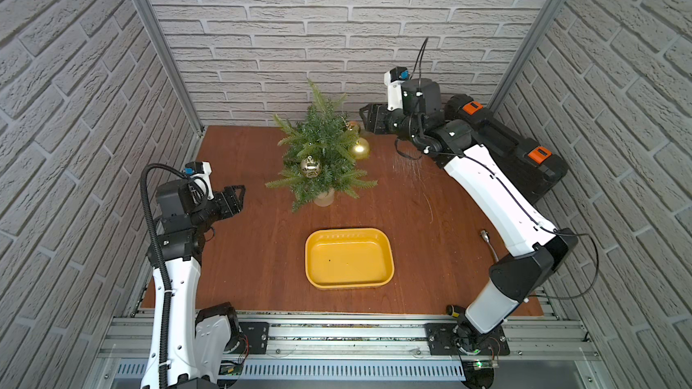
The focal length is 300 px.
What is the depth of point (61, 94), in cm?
60.8
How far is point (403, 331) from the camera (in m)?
0.78
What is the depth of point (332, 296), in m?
0.83
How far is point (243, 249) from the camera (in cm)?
90.7
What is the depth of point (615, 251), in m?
0.69
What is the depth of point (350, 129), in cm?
76.6
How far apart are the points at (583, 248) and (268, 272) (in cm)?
85.0
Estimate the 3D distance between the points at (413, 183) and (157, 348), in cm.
87.7
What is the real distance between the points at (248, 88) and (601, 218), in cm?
113.0
